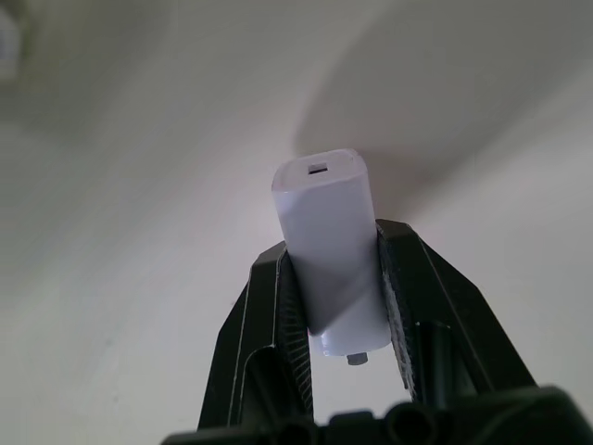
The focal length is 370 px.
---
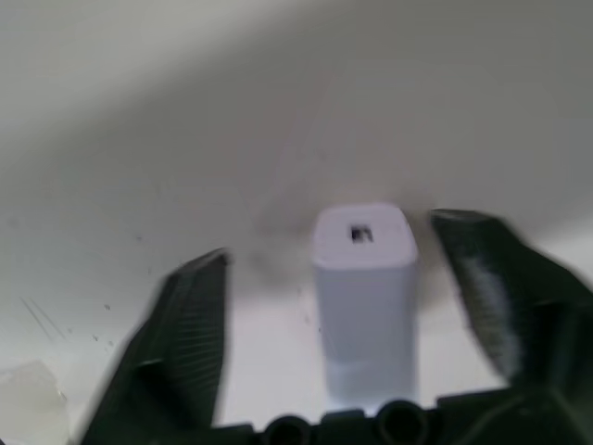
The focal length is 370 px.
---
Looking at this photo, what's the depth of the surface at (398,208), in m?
0.107 meters
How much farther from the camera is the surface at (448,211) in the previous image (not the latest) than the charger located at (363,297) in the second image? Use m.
0.021 meters
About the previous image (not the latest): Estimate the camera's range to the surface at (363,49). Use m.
0.097 meters
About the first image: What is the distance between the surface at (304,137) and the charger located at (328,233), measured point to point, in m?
0.039 meters
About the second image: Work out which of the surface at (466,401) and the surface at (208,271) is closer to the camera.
The surface at (466,401)
